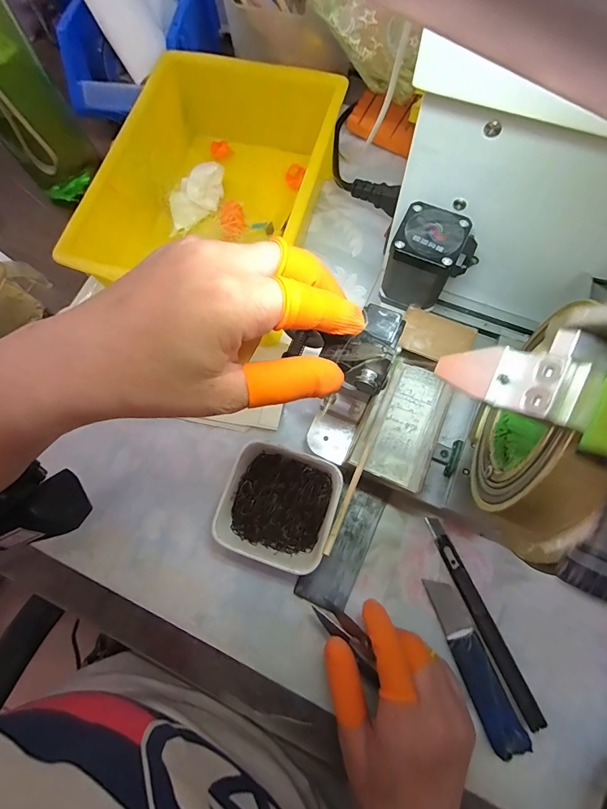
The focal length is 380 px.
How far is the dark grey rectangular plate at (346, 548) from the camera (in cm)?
28.6
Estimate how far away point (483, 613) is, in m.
0.265
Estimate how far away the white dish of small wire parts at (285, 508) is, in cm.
28.5
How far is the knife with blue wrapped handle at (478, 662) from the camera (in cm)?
25.8
